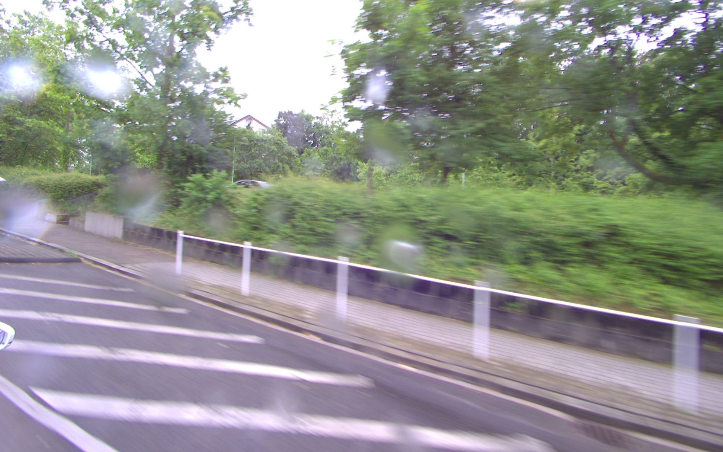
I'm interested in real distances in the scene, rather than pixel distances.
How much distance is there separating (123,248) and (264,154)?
158 ft

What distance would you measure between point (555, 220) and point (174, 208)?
11403 mm

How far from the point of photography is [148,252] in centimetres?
1059

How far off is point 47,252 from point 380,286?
8023mm

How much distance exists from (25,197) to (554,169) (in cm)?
2425

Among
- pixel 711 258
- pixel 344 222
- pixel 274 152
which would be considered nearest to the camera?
pixel 711 258

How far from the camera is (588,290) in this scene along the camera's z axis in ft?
20.6

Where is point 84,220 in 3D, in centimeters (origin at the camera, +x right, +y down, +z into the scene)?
(-1083, -57, 1442)

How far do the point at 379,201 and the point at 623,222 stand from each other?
4.56 metres

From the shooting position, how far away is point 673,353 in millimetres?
5507

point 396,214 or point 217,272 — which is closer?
point 396,214

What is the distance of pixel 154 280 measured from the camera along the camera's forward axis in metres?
7.33

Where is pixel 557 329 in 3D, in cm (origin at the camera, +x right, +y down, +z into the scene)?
(314, 145, 599)

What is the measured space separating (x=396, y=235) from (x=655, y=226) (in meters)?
4.77

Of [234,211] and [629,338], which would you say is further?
[234,211]

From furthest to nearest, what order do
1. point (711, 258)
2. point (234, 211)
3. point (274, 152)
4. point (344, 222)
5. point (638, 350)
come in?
point (274, 152) > point (234, 211) > point (344, 222) > point (711, 258) > point (638, 350)

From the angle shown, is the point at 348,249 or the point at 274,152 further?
the point at 274,152

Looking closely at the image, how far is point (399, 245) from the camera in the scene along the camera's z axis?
7.97 metres

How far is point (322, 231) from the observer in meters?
8.52

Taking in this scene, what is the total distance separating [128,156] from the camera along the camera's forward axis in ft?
44.4

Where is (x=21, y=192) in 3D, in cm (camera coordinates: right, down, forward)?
(-1793, -220, 1950)

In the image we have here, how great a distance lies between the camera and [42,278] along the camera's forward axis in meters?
6.65

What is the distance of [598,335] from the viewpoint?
583 cm
